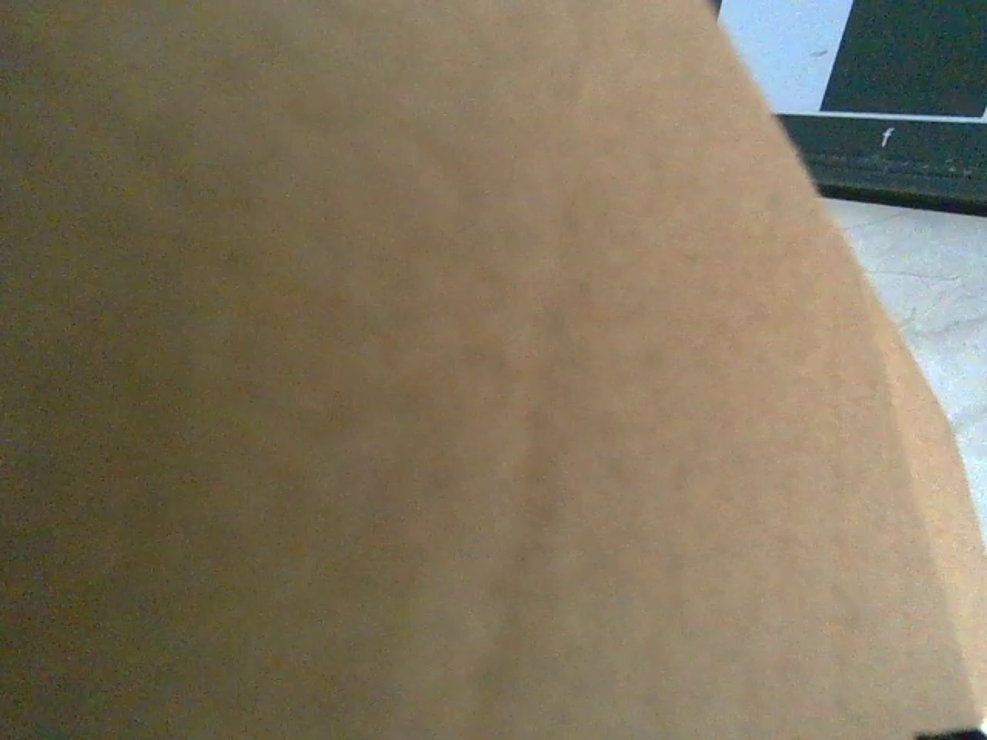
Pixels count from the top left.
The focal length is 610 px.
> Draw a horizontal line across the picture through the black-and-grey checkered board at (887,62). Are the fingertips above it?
no
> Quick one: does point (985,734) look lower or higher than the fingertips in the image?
lower
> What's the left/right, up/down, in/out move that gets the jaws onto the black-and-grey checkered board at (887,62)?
11.0cm to the right, 7.6cm up, 12.1cm forward
